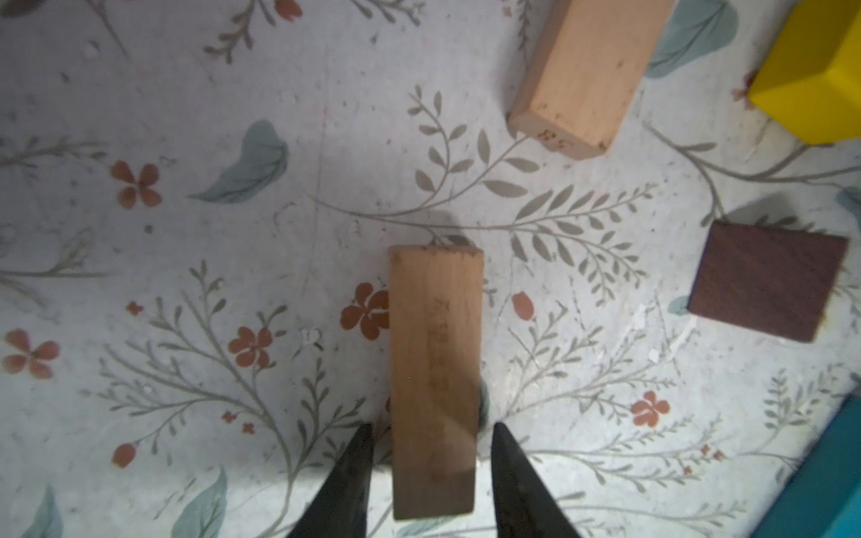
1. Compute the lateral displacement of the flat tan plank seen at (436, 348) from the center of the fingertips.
2 millimeters to the right
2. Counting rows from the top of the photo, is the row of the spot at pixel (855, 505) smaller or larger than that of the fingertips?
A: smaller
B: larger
B
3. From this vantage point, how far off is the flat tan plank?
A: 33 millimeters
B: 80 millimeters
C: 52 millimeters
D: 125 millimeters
B
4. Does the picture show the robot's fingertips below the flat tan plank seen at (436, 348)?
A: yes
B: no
A
